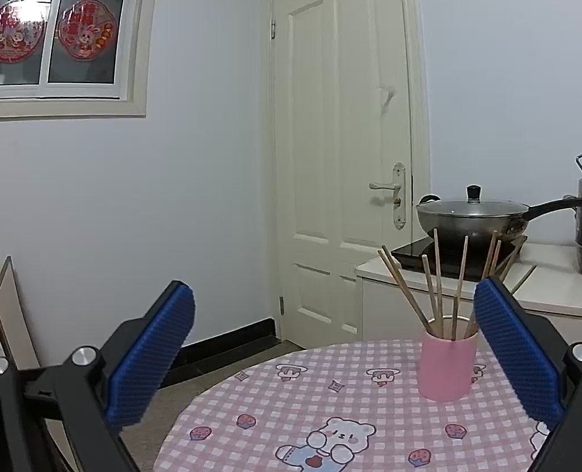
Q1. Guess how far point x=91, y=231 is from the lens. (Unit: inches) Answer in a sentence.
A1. Seen from the camera, point x=91, y=231 lies at a depth of 55.4 inches.

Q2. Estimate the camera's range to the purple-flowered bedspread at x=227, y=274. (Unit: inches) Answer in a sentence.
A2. I don't see the purple-flowered bedspread anywhere in the frame.

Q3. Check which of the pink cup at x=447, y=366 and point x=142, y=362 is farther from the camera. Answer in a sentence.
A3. Comparing point x=142, y=362 and the pink cup at x=447, y=366, the more distant object is the pink cup at x=447, y=366.

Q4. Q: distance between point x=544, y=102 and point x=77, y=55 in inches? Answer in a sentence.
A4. Point x=544, y=102 and point x=77, y=55 are 75.3 inches apart.

